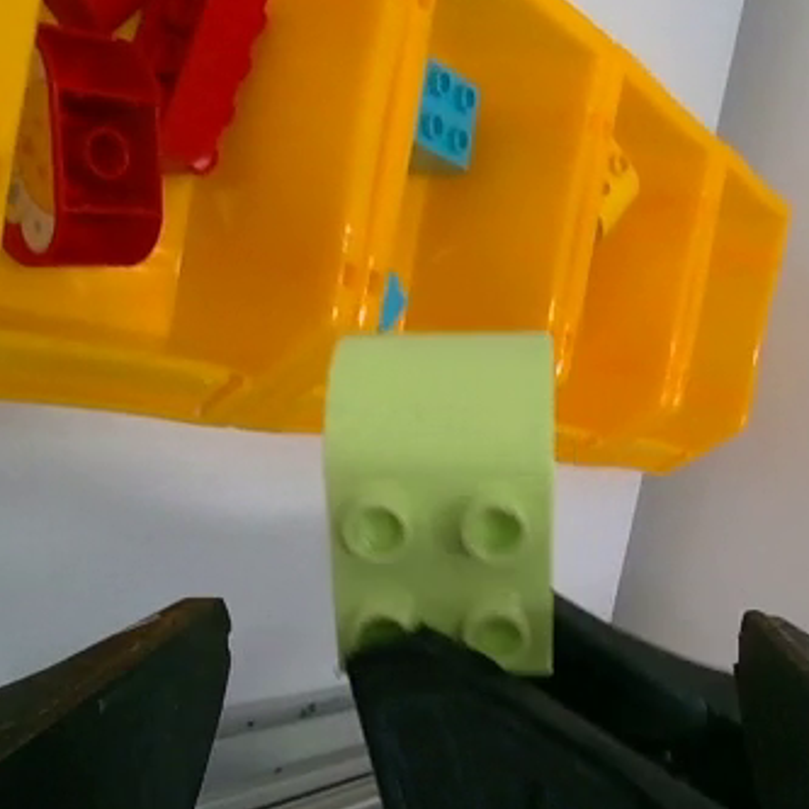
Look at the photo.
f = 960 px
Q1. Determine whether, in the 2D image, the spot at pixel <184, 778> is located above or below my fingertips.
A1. The spot at pixel <184, 778> appears below the fingertips in the 2D image.

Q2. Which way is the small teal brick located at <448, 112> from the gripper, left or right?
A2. Measured against the claw, the small teal brick located at <448, 112> lies left.

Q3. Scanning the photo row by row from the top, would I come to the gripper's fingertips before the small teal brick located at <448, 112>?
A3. No.

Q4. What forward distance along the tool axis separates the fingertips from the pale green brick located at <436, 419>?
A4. Measured along the approach axis, the fingertips are short of the pale green brick located at <436, 419> by 12 millimetres.

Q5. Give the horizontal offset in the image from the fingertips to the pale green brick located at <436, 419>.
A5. For the fingers to line up with the pale green brick located at <436, 419>, the hand should shift 5 millimetres to the left.

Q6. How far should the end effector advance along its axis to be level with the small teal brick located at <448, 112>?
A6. Along the gripper's pointing direction, the small teal brick located at <448, 112> lies ahead of the fingertips by 273 millimetres.

